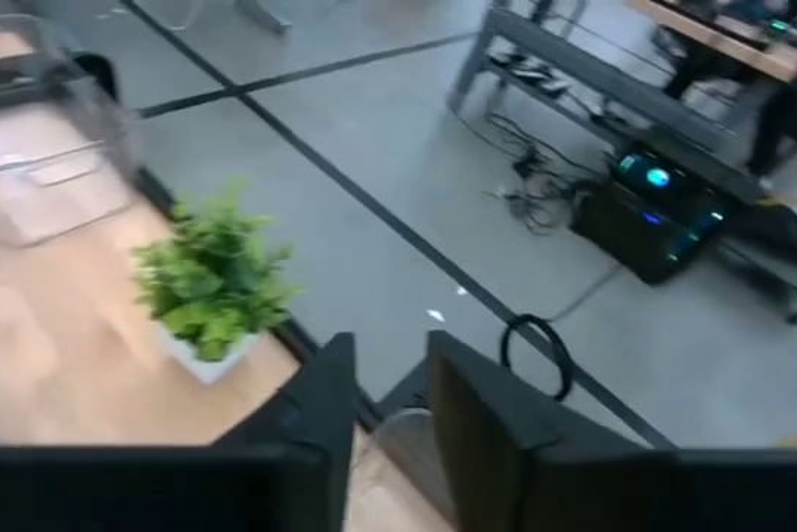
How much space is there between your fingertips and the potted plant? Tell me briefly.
Approximately 0.248 metres.
